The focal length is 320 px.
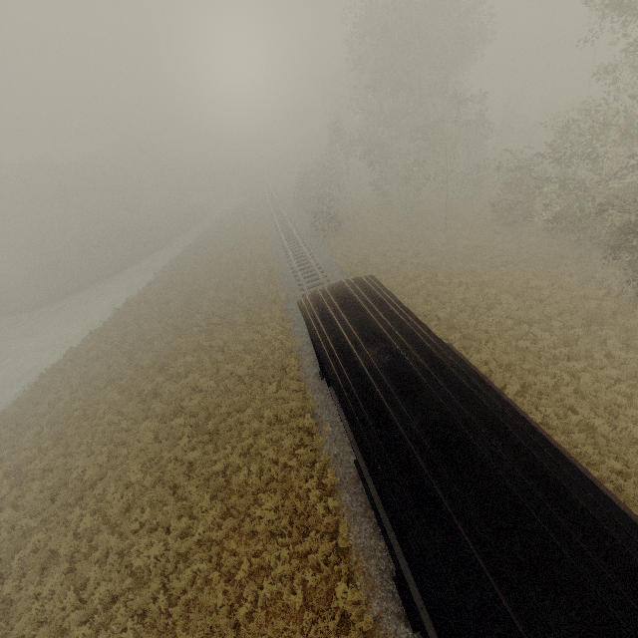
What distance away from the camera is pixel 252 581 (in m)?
9.97

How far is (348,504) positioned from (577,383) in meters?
10.6

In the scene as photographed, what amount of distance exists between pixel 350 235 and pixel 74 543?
30.0 meters

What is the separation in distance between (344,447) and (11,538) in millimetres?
14988

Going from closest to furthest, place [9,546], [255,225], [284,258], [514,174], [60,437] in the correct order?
[9,546] → [60,437] → [514,174] → [284,258] → [255,225]

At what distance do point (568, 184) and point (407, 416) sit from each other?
1880 cm

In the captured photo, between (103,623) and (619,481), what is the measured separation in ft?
55.7

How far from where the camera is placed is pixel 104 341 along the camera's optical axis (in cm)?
2728

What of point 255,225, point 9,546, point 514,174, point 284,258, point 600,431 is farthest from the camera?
point 255,225

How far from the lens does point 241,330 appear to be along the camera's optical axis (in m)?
23.2

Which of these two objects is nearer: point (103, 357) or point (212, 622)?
point (212, 622)

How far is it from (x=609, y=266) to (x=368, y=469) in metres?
20.0

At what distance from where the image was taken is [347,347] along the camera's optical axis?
9867mm

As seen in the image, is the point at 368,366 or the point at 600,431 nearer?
the point at 368,366

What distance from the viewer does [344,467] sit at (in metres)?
12.2

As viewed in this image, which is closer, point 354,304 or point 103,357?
point 354,304

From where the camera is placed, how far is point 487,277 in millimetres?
20703
